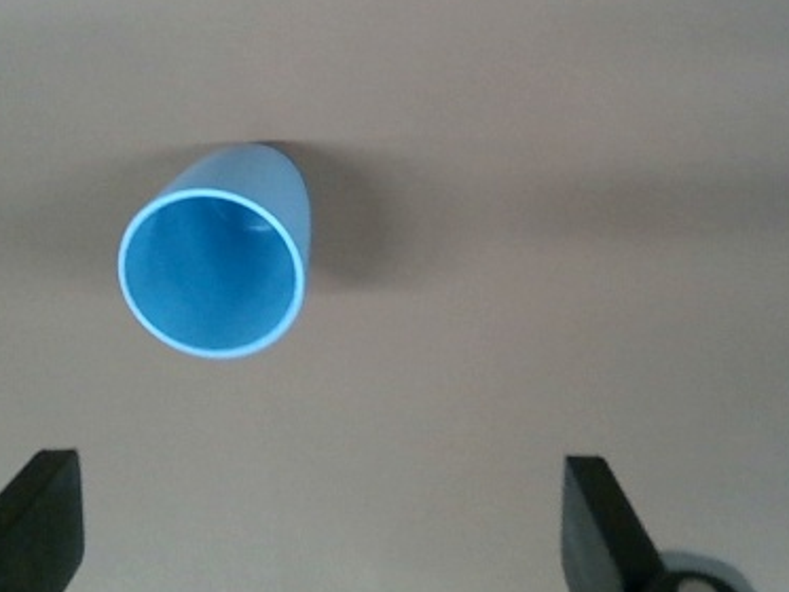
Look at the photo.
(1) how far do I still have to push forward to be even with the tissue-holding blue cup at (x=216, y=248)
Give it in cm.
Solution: Estimated 26.6 centimetres.
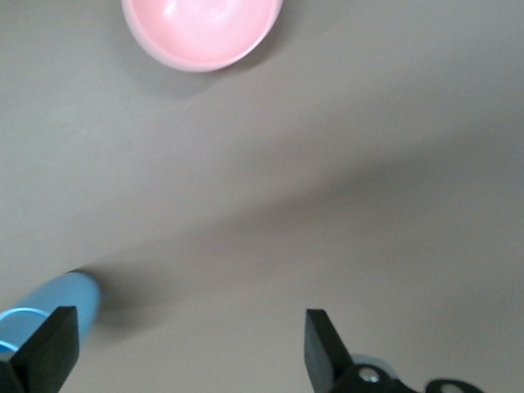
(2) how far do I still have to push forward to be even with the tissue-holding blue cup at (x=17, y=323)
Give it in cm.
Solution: Estimated 15.3 centimetres.
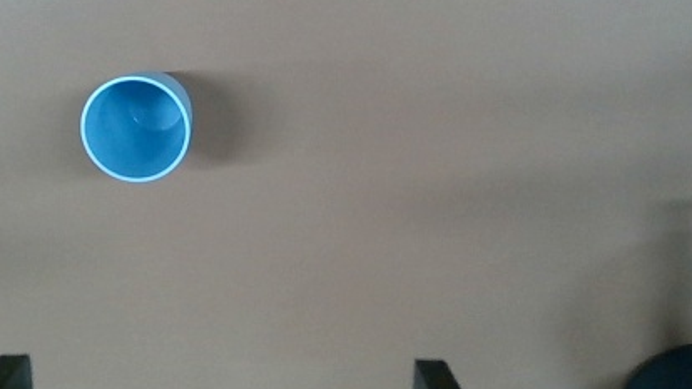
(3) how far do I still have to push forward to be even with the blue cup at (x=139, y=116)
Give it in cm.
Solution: Estimated 41.3 centimetres.
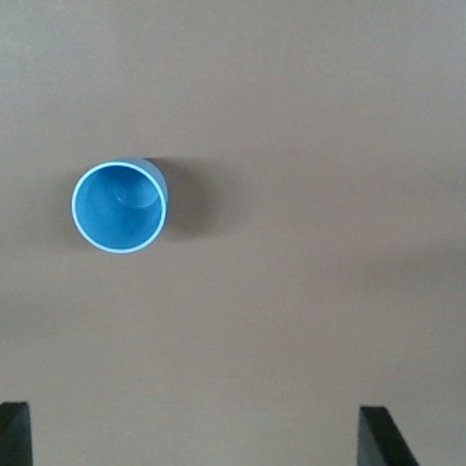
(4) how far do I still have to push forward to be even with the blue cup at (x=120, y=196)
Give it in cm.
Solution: Estimated 41.3 centimetres.
